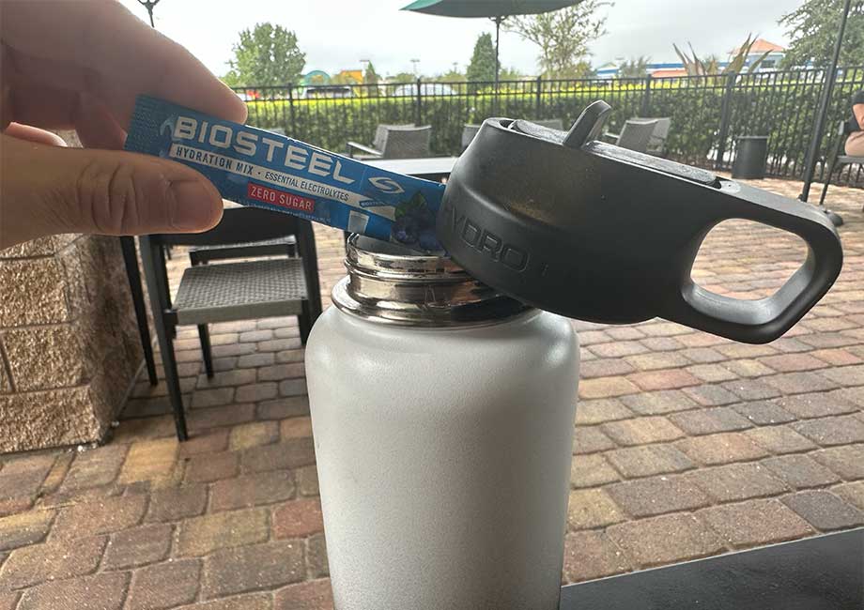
### which is deeper the black bottle lid or the blue foil packet at pixel (288, 175)
The blue foil packet

### Give the true size of the metal bottle rim along its longest axis.
6 cm

### How about the white water bottle at pixel (439, 438), does it exceed 20 cm across? True or false?
False

### Roughly how long would you say the black bottle lid is?
11 cm

### How far away does the metal bottle rim sit from the point where this was shot?
26 cm

### 9 cm of clearance, enough for the black bottle lid? True or false?
True

### The blue foil packet at pixel (288, 175) less wide than 4 cm? True or false?
True

### For the log: distance between the blue foil packet at pixel (288, 175) and the metal bottle rim at pixel (415, 289)?
6 cm

